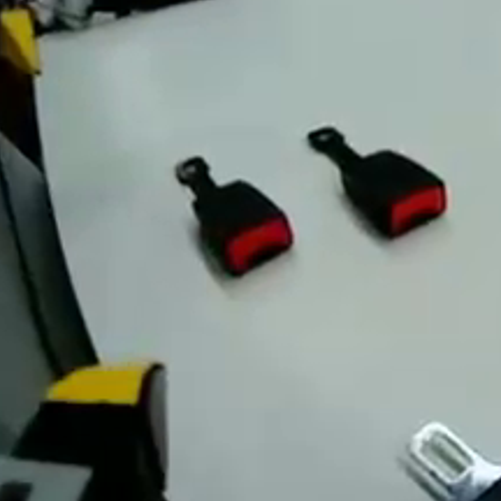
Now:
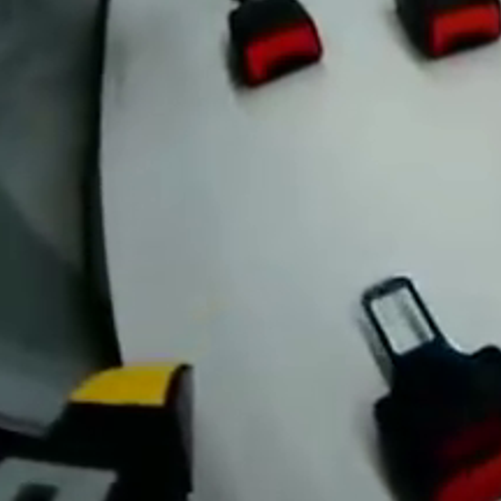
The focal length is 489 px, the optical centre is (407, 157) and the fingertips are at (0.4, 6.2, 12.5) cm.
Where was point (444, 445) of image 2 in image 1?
out of view
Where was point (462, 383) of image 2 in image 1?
out of view
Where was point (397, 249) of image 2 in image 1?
[410, 401]
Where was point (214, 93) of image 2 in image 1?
[201, 283]
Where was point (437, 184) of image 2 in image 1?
[427, 347]
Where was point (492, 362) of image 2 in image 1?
out of view
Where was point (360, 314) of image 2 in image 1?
[407, 461]
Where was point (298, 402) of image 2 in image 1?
out of view
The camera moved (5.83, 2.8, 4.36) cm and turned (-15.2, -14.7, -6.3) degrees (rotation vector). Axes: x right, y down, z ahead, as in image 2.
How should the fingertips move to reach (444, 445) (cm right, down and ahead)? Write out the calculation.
Match in image 1: out of view, so can't triangulate
Depth by eye ≈ 12.0 cm
Right of the camera ≈ 1.1 cm
Down from the camera ≈ 8.1 cm
Offset = (right, down, depth) − fingertips = (1.1, 8.1, 12.0) − (0.4, 6.2, 12.5) = (0.7, 1.9, -0.5) cm
Would closing now pinch that exact spot? no
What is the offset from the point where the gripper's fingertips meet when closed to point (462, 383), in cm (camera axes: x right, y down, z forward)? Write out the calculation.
Match in image 1: out of view, so can't triangulate
Depth by eye ≈ 13.4 cm
Right of the camera ≈ 1.7 cm
Down from the camera ≈ 6.7 cm
Offset = (right, down, depth) − fingertips = (1.7, 6.7, 13.4) − (0.4, 6.2, 12.5) = (1.3, 0.5, 0.9) cm
Would closing now pinch that exact spot? maybe
